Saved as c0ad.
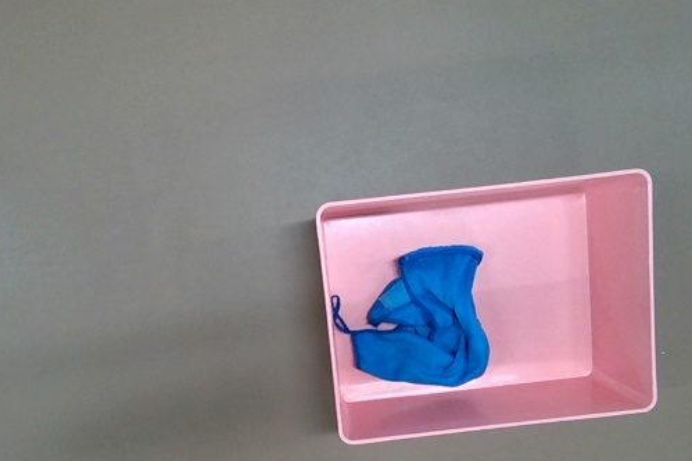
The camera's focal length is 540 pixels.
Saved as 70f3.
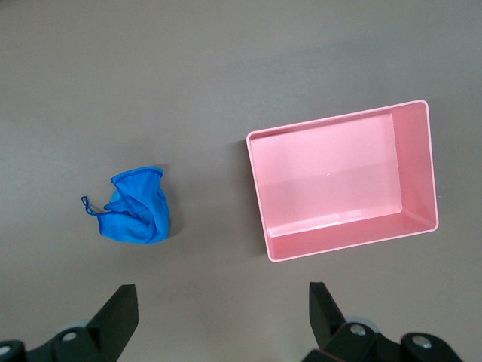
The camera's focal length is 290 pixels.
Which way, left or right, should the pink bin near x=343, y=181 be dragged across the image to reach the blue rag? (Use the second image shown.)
left
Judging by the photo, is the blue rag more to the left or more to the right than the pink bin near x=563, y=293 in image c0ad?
left
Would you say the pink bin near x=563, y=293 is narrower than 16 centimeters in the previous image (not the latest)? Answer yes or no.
no
